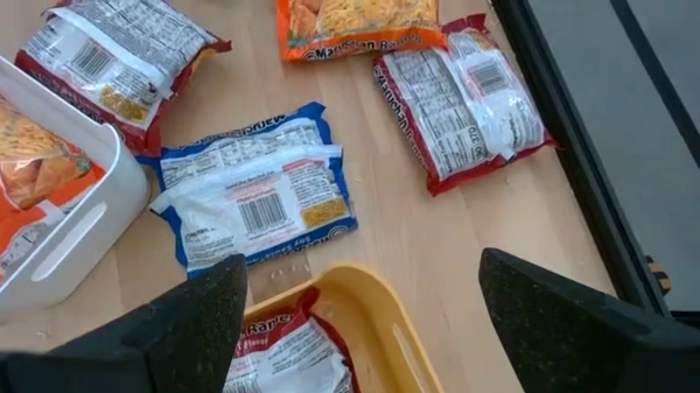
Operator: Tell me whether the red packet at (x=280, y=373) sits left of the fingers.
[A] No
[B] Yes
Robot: [B]
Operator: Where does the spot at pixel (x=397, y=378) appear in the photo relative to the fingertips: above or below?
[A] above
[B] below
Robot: [B]
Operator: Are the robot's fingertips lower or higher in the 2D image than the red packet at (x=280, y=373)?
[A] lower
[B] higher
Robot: [B]
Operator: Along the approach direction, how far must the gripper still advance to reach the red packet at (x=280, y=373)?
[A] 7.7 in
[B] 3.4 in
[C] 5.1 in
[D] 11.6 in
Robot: [B]
